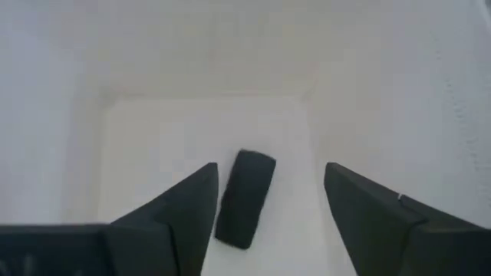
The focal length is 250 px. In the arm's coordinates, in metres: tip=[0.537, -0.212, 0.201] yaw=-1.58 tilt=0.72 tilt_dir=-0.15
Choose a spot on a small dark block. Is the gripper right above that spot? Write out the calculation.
Small dark block: at (245, 197)
Where the gripper would land: (235, 209)
Gap right in the image ~ 0.011 m
Gap up in the image ~ 0.013 m
Image right, in the arm's axes = (cos(yaw), sin(yaw)) = (cos(-1.58), sin(-1.58)) = (-0.009, -1.000)
Image up, in the arm's axes = (-sin(yaw), cos(yaw)) = (1.000, -0.009)
Move = gap right * image right + gap up * image up = 0.011 * (-0.009, -1.000) + 0.013 * (1.000, -0.009) = (0.013, -0.011) m
Target = tip + move = (0.537, -0.212) + (0.013, -0.011) = (0.550, -0.223) m
Distance to move = sqrt(0.013**2 + (-0.011)**2) = 0.017 m
Lined up (within 0.02 m)? 0.017 < 0.02, so yes
